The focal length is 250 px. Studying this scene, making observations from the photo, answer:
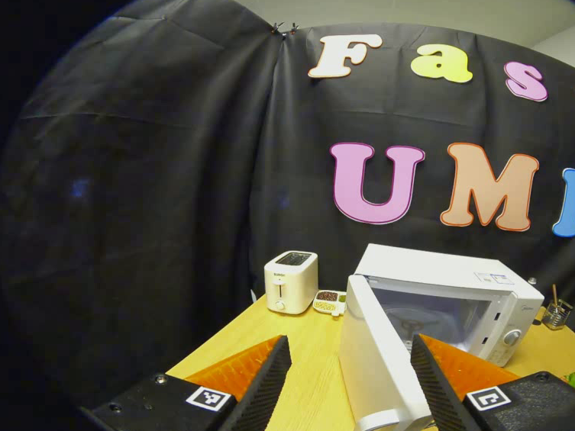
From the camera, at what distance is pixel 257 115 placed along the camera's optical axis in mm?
839

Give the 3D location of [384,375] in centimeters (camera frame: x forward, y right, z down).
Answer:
(17.8, 8.5, 18.1)

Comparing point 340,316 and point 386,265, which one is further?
point 340,316

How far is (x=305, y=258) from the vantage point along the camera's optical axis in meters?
0.729

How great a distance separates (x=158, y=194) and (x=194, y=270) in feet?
0.935

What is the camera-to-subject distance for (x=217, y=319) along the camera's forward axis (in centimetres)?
79.6

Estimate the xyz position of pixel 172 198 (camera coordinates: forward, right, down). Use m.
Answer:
(0.642, -0.330, -0.058)

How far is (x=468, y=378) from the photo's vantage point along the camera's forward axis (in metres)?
0.062

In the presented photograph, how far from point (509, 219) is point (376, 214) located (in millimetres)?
462

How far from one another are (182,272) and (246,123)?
596mm

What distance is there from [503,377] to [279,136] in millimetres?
913

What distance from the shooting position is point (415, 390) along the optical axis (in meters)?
0.134

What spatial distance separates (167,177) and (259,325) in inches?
20.34

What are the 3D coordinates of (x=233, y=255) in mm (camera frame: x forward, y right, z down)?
(866, -202, 161)

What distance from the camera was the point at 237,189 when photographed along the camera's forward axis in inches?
33.27

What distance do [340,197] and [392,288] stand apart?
47.0cm

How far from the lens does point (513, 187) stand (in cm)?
52.1

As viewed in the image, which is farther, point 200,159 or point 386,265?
point 200,159

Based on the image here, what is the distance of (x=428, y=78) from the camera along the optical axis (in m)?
0.626

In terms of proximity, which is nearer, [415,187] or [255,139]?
[415,187]

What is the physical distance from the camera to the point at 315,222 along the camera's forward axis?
33.36 inches
